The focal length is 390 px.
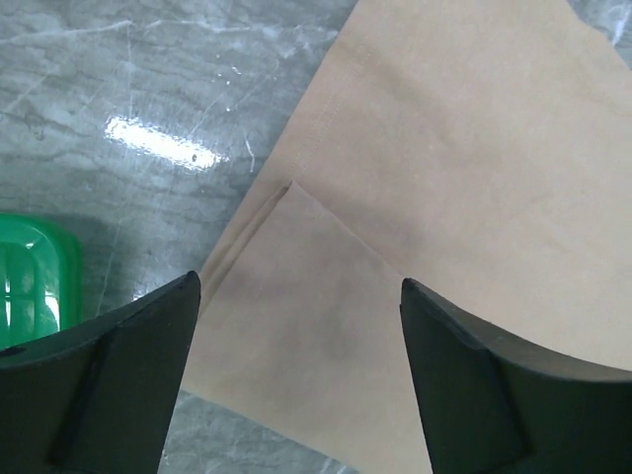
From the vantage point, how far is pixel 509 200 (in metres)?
0.262

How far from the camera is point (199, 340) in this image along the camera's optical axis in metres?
0.226

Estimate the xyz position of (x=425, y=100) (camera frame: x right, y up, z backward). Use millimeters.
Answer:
(68, 86, -238)

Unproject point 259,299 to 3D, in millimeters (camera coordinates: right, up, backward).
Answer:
(-33, -36, -230)

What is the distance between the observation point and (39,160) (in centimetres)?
19.5

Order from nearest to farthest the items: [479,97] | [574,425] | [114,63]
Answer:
[574,425] < [114,63] < [479,97]

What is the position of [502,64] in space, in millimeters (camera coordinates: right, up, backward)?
(121, 113, -247)

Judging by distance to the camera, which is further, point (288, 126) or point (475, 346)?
point (288, 126)

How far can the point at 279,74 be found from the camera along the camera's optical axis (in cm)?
21.6

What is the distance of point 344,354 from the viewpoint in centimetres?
24.7

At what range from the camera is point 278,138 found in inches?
8.68

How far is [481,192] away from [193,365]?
0.213m

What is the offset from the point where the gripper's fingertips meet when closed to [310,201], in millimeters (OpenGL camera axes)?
(4, 40, -80)

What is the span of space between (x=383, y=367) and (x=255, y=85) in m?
0.193

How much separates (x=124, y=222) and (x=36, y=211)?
43mm

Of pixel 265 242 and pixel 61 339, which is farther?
pixel 265 242

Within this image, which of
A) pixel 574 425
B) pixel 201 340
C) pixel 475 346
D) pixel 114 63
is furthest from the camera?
pixel 201 340

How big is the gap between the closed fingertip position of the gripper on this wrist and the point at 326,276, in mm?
89

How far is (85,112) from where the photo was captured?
0.197 m

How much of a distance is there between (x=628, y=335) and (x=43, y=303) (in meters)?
0.393

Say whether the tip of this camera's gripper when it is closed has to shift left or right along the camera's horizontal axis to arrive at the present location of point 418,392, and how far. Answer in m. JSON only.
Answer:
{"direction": "right", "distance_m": 0.040}

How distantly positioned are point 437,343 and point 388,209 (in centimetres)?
14.6

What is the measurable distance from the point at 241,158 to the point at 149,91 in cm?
5.8

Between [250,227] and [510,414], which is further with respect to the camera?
[250,227]

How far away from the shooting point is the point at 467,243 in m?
0.259

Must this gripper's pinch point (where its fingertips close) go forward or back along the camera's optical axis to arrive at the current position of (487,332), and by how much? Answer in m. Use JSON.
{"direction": "back", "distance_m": 0.058}

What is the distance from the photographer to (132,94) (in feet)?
0.658
